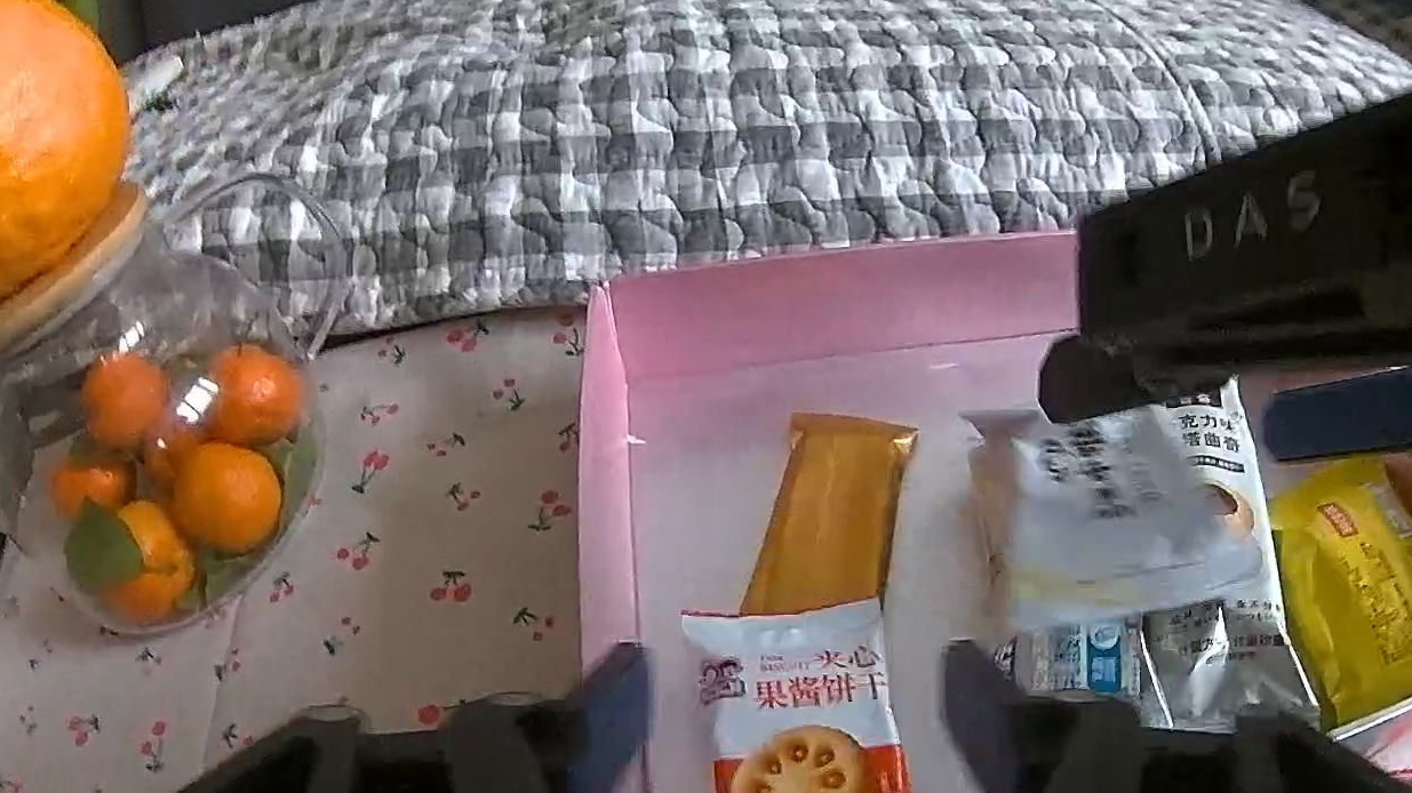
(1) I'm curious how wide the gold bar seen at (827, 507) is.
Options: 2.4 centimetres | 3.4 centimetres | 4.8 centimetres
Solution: 3.4 centimetres
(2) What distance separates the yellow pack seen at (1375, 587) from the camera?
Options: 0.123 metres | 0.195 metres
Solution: 0.195 metres
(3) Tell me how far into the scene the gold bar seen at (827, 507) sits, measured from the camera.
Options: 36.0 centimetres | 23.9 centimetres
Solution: 23.9 centimetres
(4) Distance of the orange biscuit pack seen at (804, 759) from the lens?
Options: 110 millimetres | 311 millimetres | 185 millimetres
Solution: 185 millimetres
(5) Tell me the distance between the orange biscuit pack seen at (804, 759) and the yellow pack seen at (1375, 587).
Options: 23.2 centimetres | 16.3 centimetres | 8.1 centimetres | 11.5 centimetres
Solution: 16.3 centimetres
